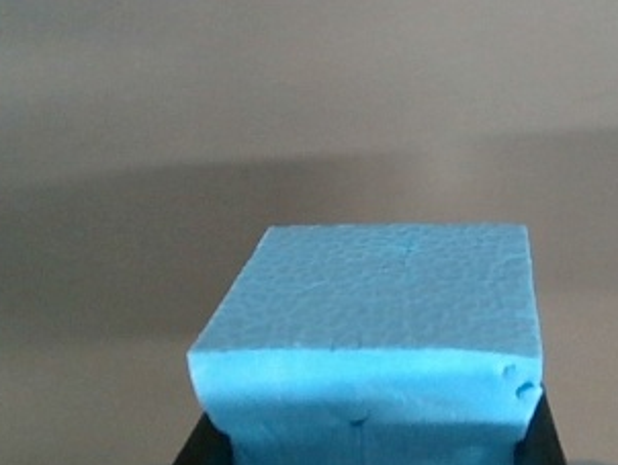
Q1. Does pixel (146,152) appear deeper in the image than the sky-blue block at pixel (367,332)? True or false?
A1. true

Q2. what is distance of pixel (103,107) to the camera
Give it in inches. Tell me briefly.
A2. The z-distance from the camera to pixel (103,107) is 11.0 in.

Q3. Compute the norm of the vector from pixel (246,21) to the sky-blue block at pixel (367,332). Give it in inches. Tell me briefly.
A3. The distance of pixel (246,21) from the sky-blue block at pixel (367,332) is about 6.1 in.

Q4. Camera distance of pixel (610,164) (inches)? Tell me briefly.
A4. Relative to the camera, pixel (610,164) sits at a depth of 10.5 in.

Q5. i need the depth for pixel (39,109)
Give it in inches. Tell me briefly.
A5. From the viewpoint of this photo, pixel (39,109) is 11.1 in away.

